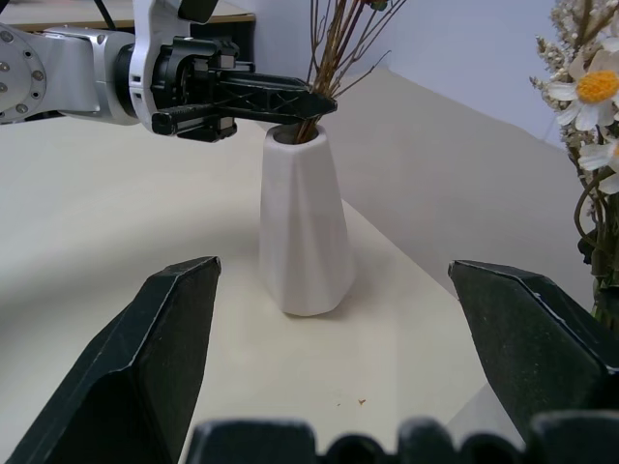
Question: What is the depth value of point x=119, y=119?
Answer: Around 25.6 centimeters.

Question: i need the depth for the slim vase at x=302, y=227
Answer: About 26.5 centimeters from the camera.

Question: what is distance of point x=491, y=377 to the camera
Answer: Depth: 8.4 centimeters.

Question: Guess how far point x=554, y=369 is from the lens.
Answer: About 6.5 centimeters from the camera.

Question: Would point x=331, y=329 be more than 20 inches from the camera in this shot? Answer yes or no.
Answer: no

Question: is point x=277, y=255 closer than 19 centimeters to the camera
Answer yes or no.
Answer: no

